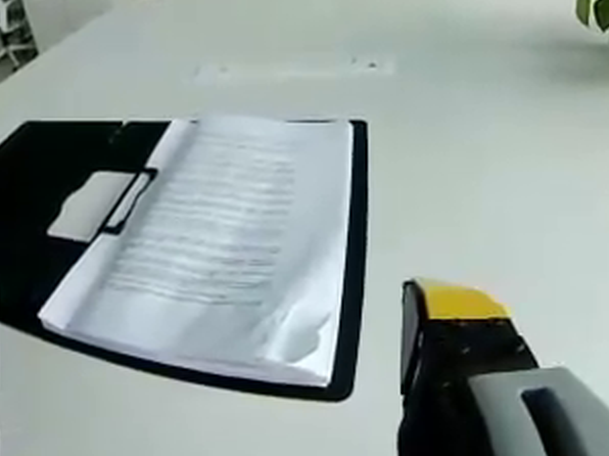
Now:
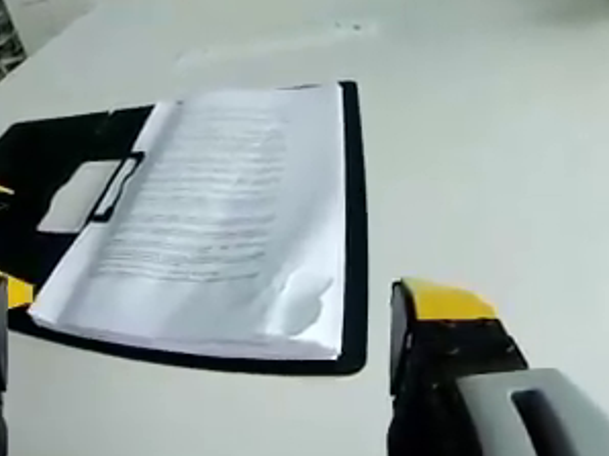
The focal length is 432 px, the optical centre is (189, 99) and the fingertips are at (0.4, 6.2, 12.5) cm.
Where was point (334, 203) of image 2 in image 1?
[336, 241]
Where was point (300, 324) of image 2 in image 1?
[297, 353]
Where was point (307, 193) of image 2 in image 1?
[312, 228]
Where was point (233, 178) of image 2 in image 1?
[243, 206]
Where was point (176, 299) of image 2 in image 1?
[183, 318]
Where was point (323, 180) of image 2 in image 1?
[329, 218]
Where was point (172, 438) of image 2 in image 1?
[173, 446]
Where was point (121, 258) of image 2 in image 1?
[131, 273]
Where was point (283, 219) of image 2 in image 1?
[288, 252]
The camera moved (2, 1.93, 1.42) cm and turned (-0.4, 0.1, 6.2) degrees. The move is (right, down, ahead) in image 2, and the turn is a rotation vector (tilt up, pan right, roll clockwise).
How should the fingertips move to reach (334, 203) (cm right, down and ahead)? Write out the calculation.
Match in image 1: (336, 241)
Lens distortion: too large to triangulate
Depth ~ 28.8 cm
Right of the camera ~ 10.3 cm
Down from the camera ~ 7.4 cm
From the fingertips = (right, down, depth) - fingertips = (10.3, 7.4, 28.8) - (0.4, 6.2, 12.5) = (9.9, 1.2, 16.3) cm
Between the fingers? no
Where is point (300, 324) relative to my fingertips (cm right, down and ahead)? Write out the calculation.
Match in image 1: (297, 353)
Lens distortion: too large to triangulate
Depth ~ 21.0 cm
Right of the camera ~ 6.1 cm
Down from the camera ~ 12.4 cm
From the fingertips = (right, down, depth) - fingertips = (6.1, 12.4, 21.0) - (0.4, 6.2, 12.5) = (5.7, 6.2, 8.5) cm
Between the fingers? no
